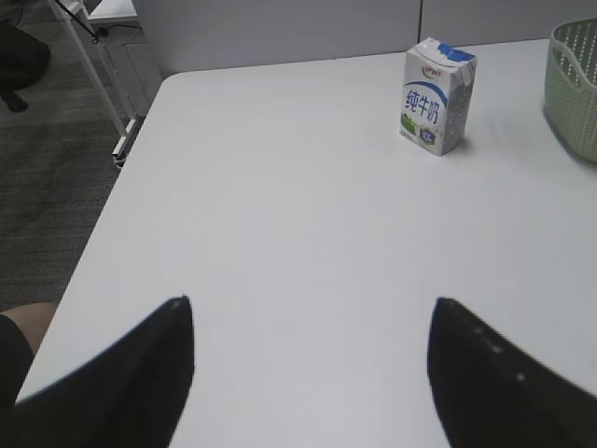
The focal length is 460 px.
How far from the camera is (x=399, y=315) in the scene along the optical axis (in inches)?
14.61

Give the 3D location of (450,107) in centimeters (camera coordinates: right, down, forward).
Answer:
(14.6, -9.7, 44.4)

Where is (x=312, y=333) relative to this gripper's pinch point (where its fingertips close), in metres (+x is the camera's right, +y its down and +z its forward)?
(0.009, 0.068, 0.248)

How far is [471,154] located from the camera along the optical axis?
0.49 metres

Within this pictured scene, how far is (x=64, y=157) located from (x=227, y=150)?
1.34 m

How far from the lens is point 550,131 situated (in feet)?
1.64

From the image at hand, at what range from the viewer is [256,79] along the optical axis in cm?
64.3

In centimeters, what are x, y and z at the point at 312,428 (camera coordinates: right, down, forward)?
(1.0, 15.2, 32.0)

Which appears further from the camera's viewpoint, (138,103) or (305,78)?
(138,103)

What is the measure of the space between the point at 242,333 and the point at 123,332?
0.10 meters

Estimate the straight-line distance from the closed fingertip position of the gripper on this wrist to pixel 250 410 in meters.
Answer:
0.24

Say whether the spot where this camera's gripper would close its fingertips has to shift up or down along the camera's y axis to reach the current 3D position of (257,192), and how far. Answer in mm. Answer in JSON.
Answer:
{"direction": "up", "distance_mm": 49}

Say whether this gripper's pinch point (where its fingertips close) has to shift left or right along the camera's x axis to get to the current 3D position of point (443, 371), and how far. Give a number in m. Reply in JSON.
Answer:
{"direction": "right", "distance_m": 0.031}

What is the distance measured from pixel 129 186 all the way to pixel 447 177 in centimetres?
34.6

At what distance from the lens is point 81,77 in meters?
2.03

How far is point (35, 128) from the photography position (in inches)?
70.75

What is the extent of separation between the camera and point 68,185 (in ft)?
5.05

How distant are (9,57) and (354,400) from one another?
1975mm

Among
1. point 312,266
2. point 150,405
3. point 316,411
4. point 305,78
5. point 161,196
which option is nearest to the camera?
point 150,405

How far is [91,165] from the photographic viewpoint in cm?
159.5

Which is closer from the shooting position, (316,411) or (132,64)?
(316,411)

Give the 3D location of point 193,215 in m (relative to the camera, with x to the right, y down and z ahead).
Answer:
(-0.109, 0.007, 0.475)

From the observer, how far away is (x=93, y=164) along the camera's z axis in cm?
159.9

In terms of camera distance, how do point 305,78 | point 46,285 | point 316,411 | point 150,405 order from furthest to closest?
1. point 46,285
2. point 305,78
3. point 316,411
4. point 150,405

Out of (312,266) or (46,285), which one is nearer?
(312,266)

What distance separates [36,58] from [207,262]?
188.4cm

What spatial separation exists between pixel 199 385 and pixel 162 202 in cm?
21.4
